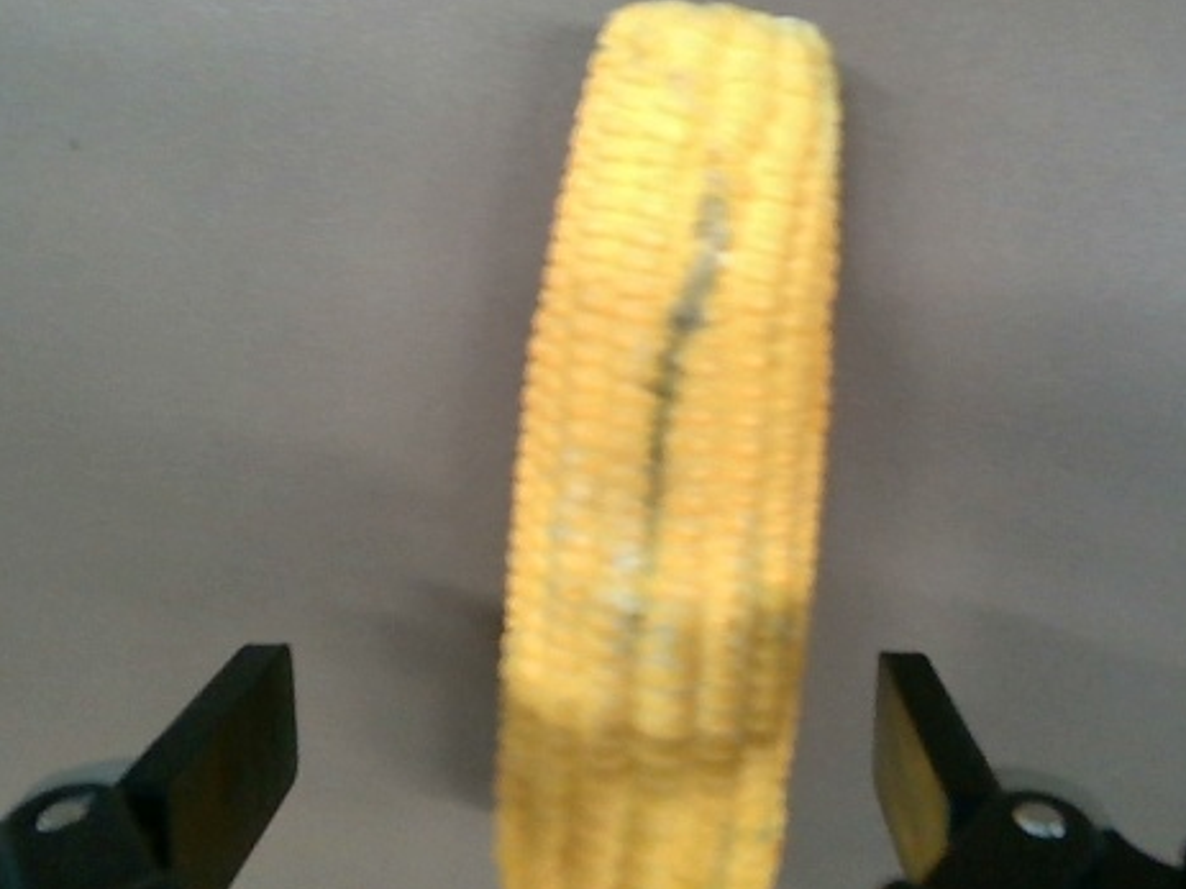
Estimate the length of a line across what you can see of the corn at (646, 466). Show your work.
True size ~ 4.4 cm
Endpoints: (522, 457), (821, 481)
Apparent size = sqrt((821 - 522)**2 + (481 - 457)**2) = 300 px
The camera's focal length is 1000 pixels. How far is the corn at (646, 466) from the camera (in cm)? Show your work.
Depth = focal length * true size / apparent size = 1000 * 4.4 / 300 = 14.7 cm
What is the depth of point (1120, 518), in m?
0.185
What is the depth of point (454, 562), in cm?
19.3
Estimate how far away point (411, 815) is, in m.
0.203
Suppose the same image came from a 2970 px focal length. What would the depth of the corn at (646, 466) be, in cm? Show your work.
Depth = focal length * true size / apparent size = 2970 * 4.4 / 300 = 43.6 cm
